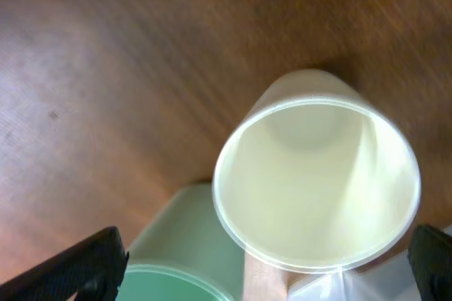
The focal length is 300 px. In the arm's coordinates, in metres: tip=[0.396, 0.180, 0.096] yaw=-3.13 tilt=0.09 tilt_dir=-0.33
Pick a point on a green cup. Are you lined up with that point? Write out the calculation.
Green cup: pixel (186, 264)
Spot straight below the gripper: (283, 122)
Gap right in the picture ~ -0.042 m
Gap up in the picture ~ -0.046 m
Picture right, in the arm's axes = (cos(yaw), sin(yaw)) = (cos(-3.13), sin(-3.13)) = (-1.000, -0.012)
Picture up, in the arm's axes = (-sin(yaw), cos(yaw)) = (0.012, -1.000)
Move = gap right * picture right + gap up * picture up = -0.042 * (-1.000, -0.012) + (-0.046) * (0.012, -1.000) = (0.041, 0.047) m
New position = tip + move = (0.396, 0.180) + (0.041, 0.047) = (0.437, 0.227) m
Length of the move = sqrt(0.041**2 + 0.047**2) = 0.062 m
Lined up (within 0.02 m)? 0.062 >= 0.02, so no
